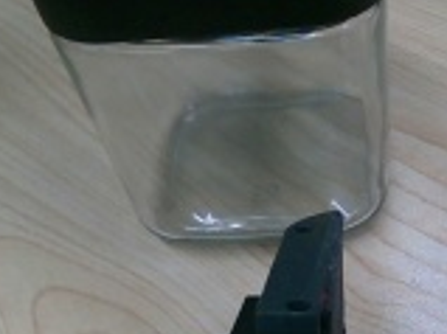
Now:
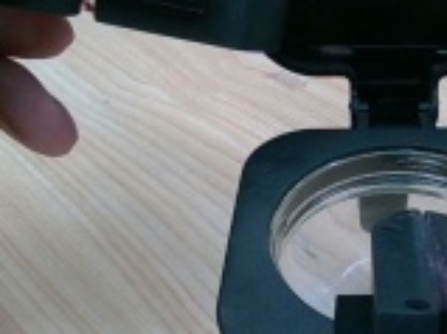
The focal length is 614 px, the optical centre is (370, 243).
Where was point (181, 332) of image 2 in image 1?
[76, 114]
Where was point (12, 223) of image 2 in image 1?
out of view
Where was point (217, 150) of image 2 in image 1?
out of view
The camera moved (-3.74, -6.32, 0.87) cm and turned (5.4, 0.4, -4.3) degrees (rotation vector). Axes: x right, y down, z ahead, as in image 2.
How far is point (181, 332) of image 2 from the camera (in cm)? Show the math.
Same point in image 1: (76, 114)
Lens distortion: small
Without the rotation = (76, 114) rotated by (-5.4, -0.4, 4.3) degrees = (84, 152)
Shift in y = 152 - 332 = -180 px
Pixels from centre = 152 - 243 = -91 px
Depth = (focal length · move down - pixels from centre · move ahead) / shift = (614 · (-6.32) - (-91) · 0.87) / (-180) = (-3880.48 - (-79.17)) / (-180) = -3801.31 / (-180) = 21.1 cm
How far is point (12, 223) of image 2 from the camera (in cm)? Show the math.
Same point in image 1: out of view, so can't triangulate
Depth by eye ≈ 24.7 cm
